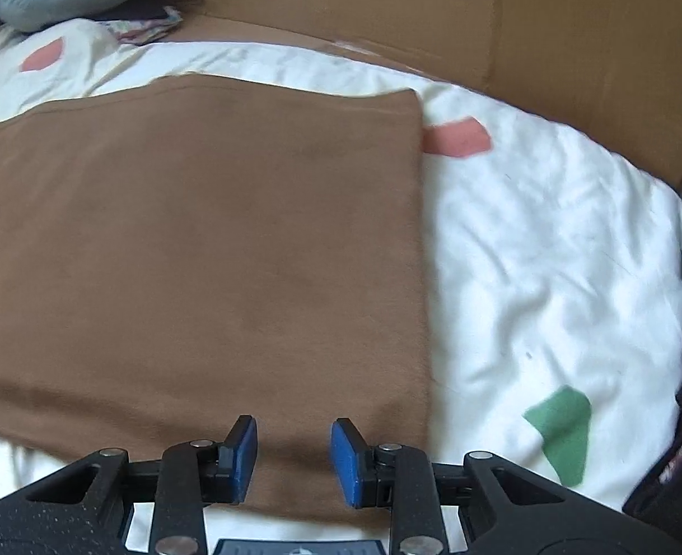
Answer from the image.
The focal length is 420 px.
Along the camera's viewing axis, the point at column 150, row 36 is 21.0 in out.
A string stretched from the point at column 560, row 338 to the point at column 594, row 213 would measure 4.8 in.
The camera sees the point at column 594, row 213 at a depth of 10.7 in.
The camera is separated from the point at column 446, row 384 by 8.0 in.
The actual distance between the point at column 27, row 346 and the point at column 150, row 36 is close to 21.8 in.
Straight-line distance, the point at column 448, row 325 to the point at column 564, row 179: 6.9 in.
